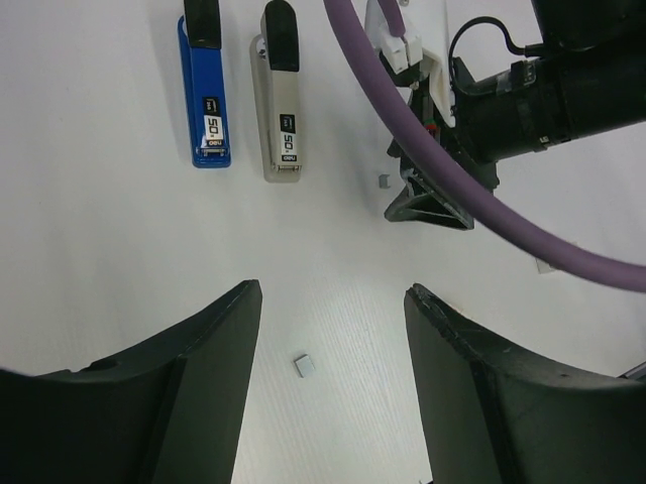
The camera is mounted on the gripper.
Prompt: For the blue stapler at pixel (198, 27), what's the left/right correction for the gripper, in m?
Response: 0.106 m to the left.

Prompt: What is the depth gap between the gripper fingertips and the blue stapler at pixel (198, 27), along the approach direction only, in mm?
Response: Approx. 245 mm.

